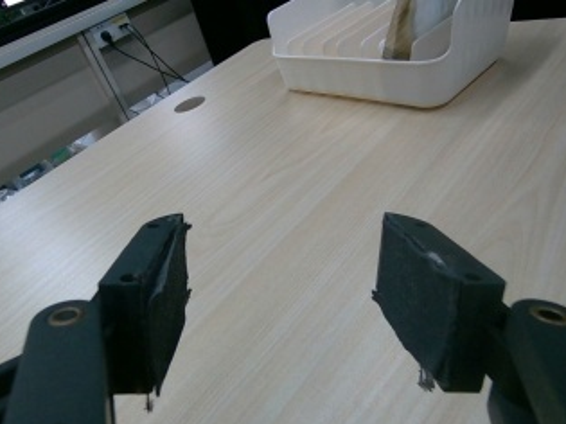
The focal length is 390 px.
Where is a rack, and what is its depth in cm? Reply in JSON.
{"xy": [376, 63], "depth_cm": 36.9}
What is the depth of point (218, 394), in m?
0.212
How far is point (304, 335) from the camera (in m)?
0.224
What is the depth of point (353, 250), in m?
0.263
